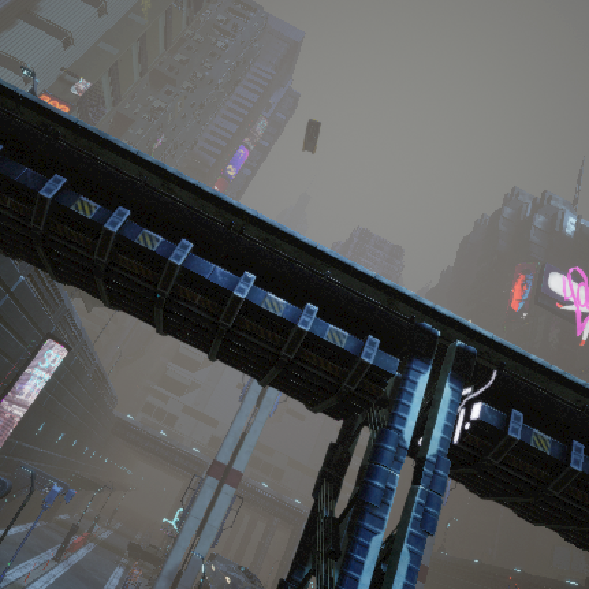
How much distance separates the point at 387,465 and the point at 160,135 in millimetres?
65304

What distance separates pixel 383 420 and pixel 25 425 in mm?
25259

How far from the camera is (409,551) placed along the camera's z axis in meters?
7.12

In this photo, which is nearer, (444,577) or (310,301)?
(310,301)

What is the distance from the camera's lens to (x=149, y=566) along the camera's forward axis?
44220 millimetres

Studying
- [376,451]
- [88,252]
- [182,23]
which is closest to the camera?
[376,451]

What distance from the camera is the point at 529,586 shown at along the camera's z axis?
121ft

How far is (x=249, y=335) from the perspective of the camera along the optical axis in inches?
334

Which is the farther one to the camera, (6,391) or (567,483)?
(6,391)

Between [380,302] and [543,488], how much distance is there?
4798 millimetres

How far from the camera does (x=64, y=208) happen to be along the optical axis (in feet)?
26.4

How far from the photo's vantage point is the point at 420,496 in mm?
7542

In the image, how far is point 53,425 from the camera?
30.6 metres

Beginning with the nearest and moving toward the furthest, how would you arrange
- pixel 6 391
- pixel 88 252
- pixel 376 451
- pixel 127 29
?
pixel 376 451 < pixel 88 252 < pixel 6 391 < pixel 127 29

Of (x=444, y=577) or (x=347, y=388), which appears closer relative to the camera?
(x=347, y=388)

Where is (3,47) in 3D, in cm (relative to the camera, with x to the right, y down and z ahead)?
(-2726, -2300, 3994)

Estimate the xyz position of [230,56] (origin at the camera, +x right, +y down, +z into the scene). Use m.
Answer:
(-11.37, -40.81, 76.39)

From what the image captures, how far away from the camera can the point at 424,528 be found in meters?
7.30

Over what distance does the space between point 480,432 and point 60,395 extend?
27949 mm

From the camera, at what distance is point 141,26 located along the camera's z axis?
49.7 metres

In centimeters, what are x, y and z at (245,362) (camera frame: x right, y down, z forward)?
(-109, 149, 934)

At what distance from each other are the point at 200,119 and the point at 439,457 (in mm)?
79177

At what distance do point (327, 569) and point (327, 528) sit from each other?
0.74 metres
